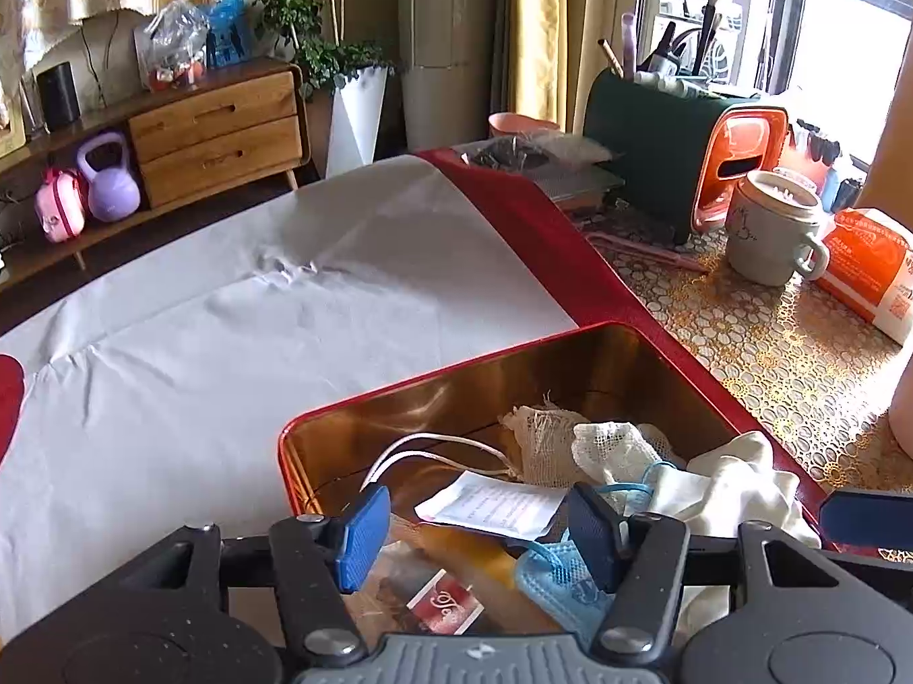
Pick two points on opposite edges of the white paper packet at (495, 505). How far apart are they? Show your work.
Real span ~ 4.9 cm
Endpoints: (434, 495), (553, 515)
Apparent span = sqrt((553 - 434)**2 + (515 - 495)**2) = 121 px
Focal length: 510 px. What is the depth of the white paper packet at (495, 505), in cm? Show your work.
Distance = focal length * real span / apparent span = 510 * 4.9 / 121 = 20.7 cm
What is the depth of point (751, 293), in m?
0.400
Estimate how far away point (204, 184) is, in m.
1.282
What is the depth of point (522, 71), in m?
1.324
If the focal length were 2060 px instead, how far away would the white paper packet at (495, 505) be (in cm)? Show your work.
Distance = focal length * real span / apparent span = 2060 * 4.9 / 121 = 83.4 cm
